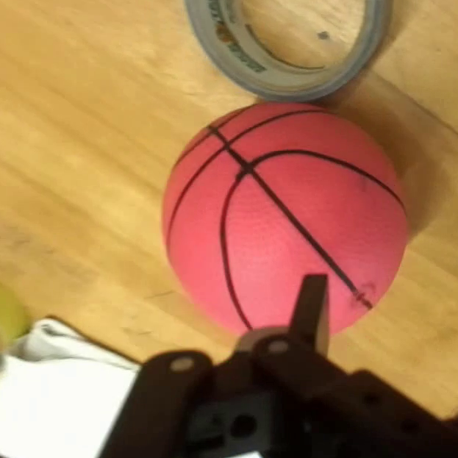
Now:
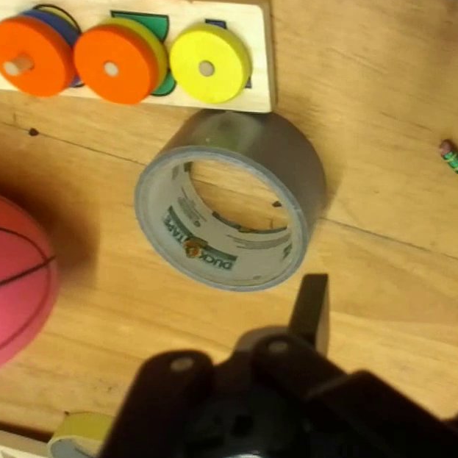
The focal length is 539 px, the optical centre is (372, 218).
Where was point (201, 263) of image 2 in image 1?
[229, 52]
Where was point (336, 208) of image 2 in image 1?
[387, 59]
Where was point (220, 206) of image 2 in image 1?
[257, 20]
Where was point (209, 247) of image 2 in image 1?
[239, 46]
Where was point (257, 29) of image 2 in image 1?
out of view
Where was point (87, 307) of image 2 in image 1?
[39, 118]
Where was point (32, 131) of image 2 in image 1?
out of view
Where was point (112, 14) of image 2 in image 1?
out of view
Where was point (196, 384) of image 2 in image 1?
on the gripper
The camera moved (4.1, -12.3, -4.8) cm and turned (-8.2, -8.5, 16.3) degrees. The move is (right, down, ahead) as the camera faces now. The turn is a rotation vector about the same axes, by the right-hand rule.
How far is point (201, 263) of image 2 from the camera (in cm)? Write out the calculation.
Same point in image 1: (229, 52)
Lens distortion: small
Corrected for the turn = (229, 52) rotated by (8.2, 8.5, -16.3) degrees = (254, 9)
Shift in y = 9 − 263 = -254 px
Pixels from centre = 9 − 218 = -209 px
Depth = (focal length × move down − pixels from centre × move ahead) ÷ shift = (539 × (-12.3) − (-209) × (-4.8)) ÷ (-254) = (-6629.7 − 1003.2) ÷ (-254) = -7632.9 ÷ (-254) = 30.1 cm
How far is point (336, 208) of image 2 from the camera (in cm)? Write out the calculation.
Same point in image 1: (387, 59)
Lens distortion: small
Corrected for the turn = (387, 59) rotated by (8.2, 8.5, -16.3) degrees = (410, -40)
Shift in y = -40 − 208 = -248 px
Pixels from centre = -40 − 218 = -258 px
Depth = (focal length × move down − pixels from centre × move ahead) ÷ shift = (539 × (-12.3) − (-258) × (-4.8)) ÷ (-248) = (-6629.7 − 1238.4) ÷ (-248) = -7868.1 ÷ (-248) = 31.7 cm
